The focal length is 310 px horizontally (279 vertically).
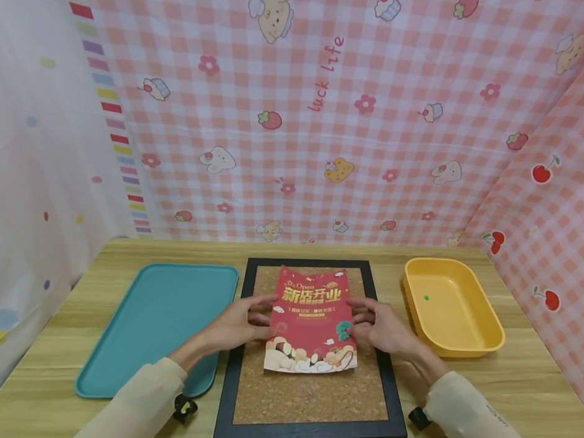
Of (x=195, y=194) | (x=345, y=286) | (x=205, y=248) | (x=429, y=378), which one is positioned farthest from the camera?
(x=205, y=248)

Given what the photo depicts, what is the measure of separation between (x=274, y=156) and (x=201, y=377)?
19.03 inches

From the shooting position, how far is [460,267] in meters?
0.665

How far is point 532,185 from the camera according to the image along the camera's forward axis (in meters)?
0.619

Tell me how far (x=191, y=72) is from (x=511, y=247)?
2.638 ft

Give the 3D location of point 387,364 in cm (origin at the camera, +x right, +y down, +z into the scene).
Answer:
(17.6, 30.1, 55.9)

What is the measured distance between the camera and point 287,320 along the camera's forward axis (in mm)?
621

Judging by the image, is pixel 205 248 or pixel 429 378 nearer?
pixel 429 378

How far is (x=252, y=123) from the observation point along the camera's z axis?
1.982 feet

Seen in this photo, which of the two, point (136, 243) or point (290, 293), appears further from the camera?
point (136, 243)

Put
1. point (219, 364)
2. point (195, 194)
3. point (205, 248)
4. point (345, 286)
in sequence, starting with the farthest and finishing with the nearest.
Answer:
point (205, 248) → point (195, 194) → point (345, 286) → point (219, 364)

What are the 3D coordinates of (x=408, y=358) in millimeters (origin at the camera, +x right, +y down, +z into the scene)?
(191, 255, 490)

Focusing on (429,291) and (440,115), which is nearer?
(440,115)

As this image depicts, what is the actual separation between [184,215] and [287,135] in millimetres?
343

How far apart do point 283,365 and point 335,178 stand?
0.432 m

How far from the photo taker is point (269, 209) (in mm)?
767

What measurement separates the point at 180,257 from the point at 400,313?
0.556 m

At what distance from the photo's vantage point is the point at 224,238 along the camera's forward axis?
0.840 m

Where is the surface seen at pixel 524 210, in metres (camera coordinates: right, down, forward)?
(0.532, -0.021, 0.658)

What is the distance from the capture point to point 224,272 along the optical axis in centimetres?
74.1

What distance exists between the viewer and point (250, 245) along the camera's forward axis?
2.686 ft

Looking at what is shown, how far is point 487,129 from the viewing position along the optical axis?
58.8 cm

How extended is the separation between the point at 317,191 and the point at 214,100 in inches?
11.91
